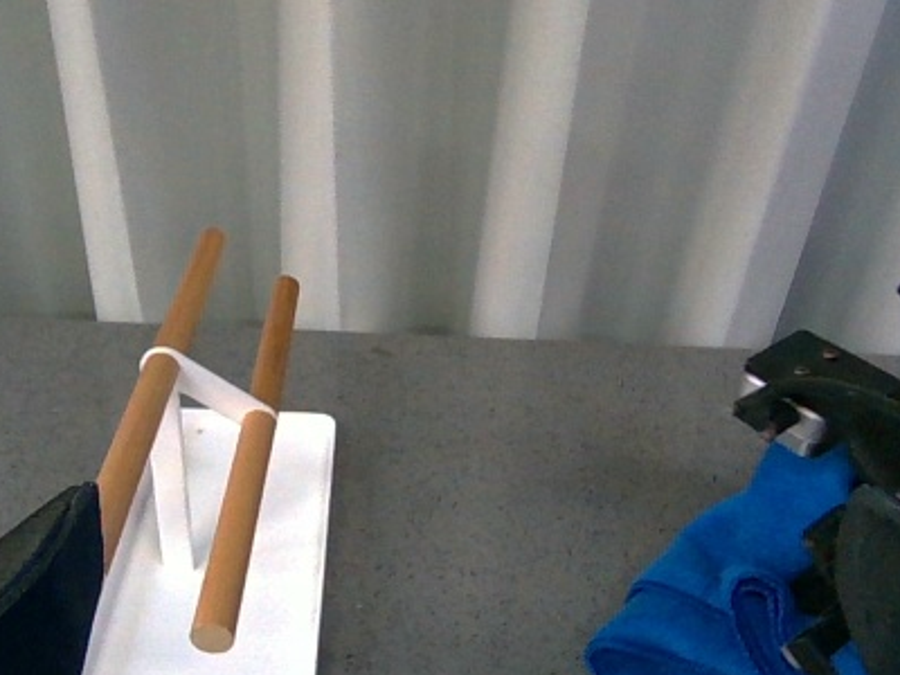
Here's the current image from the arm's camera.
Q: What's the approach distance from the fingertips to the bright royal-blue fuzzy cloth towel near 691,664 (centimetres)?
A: 16.9 cm from the fingertips.
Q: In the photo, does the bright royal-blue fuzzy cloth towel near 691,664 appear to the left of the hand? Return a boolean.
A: false
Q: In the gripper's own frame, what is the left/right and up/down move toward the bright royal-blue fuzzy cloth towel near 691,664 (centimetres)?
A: The gripper should go 11.7 cm right and 22.6 cm down.
